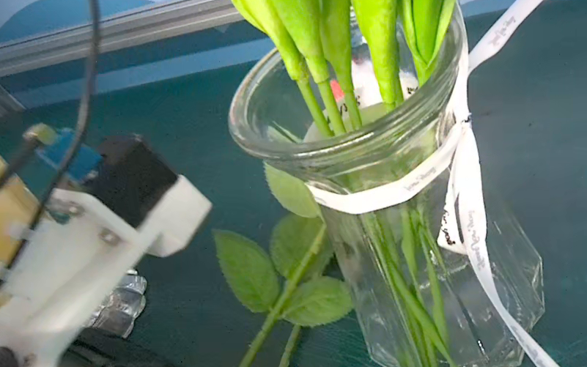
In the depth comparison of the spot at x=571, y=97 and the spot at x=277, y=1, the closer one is the spot at x=277, y=1.
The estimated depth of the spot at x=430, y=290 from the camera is 22 cm.
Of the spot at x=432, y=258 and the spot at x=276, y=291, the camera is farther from the spot at x=276, y=291.
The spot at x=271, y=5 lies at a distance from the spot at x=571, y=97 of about 30 cm.
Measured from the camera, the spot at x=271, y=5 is 21 cm away.
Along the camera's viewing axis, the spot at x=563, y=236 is 30 cm out.
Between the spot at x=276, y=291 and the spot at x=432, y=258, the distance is 19 cm.
